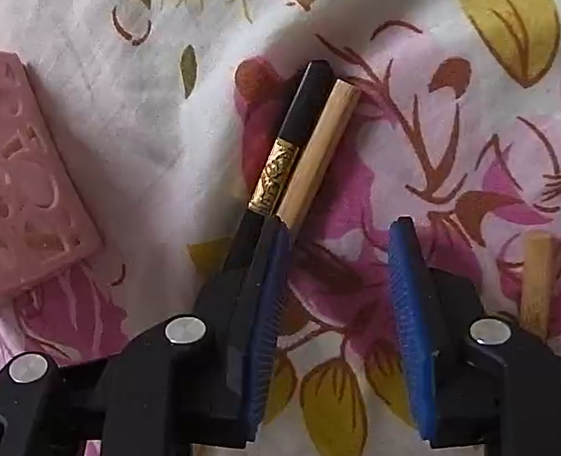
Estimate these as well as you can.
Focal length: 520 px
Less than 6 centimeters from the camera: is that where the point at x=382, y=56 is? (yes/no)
no
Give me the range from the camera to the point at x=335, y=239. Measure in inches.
5.4 inches
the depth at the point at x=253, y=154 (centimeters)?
13.1 centimeters
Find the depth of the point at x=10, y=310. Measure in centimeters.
16.9 centimeters
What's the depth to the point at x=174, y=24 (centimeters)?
13.2 centimeters
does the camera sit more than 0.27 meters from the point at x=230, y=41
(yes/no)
no
